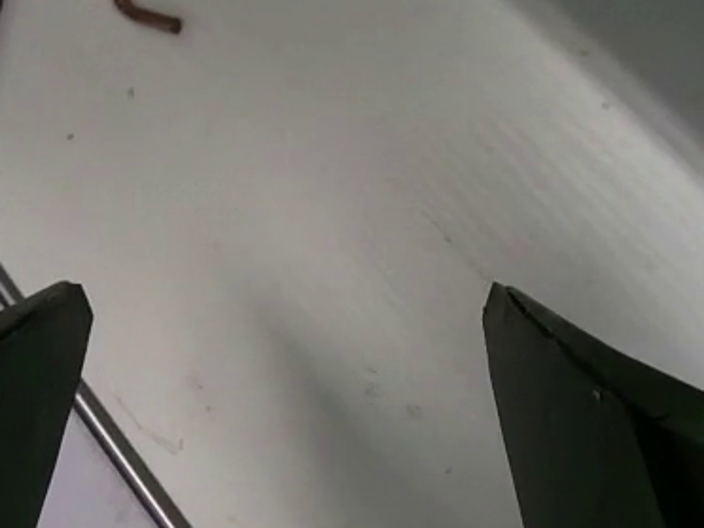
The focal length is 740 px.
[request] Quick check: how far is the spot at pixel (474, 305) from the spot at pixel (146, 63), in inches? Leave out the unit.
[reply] 5.9
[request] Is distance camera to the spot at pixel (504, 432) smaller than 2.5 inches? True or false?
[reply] false
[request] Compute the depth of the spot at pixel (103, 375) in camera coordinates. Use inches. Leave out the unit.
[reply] 11.9
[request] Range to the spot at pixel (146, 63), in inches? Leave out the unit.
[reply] 10.8
